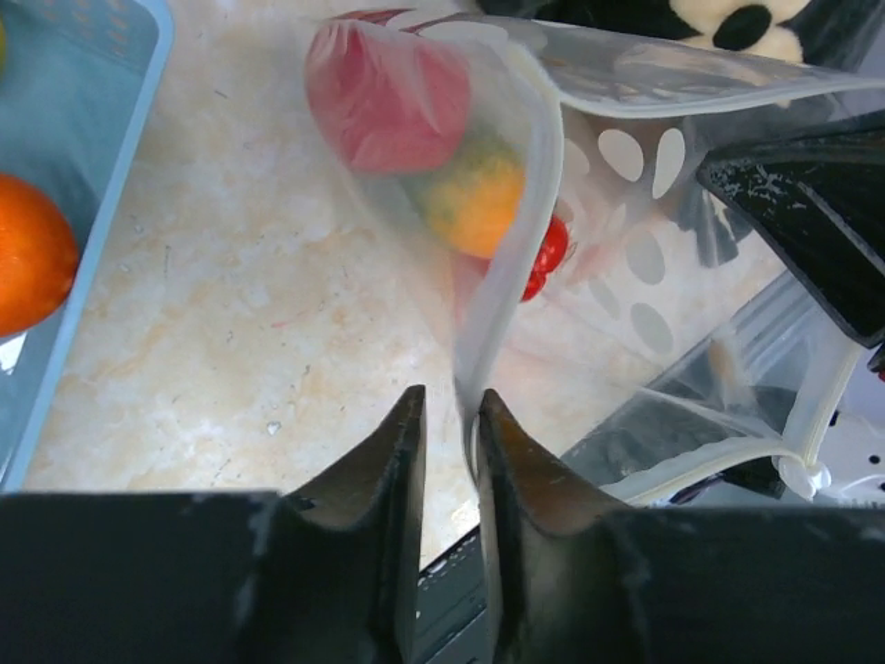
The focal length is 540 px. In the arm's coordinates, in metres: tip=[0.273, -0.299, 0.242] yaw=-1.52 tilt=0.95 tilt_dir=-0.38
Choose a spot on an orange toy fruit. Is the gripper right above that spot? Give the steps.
Orange toy fruit: at (38, 245)
Where the gripper would land: (279, 350)
Offset right in the picture ≈ -0.116 m
Offset up in the picture ≈ 0.054 m
Picture right, in the arm's axes = (cos(yaw), sin(yaw)) = (cos(-1.52), sin(-1.52)) = (0.051, -0.999)
Picture up, in the arm's axes = (-sin(yaw), cos(yaw)) = (0.999, 0.051)
Move = offset right × picture right + offset up × picture up = -0.116 × (0.051, -0.999) + 0.054 × (0.999, 0.051) = (0.048, 0.119) m
New position = tip + move = (0.273, -0.299) + (0.048, 0.119) = (0.321, -0.180) m
Length of the move = √(0.048² + 0.119²) = 0.128 m
Lined up (within 0.02 m)? 0.128 ≥ 0.02, so no
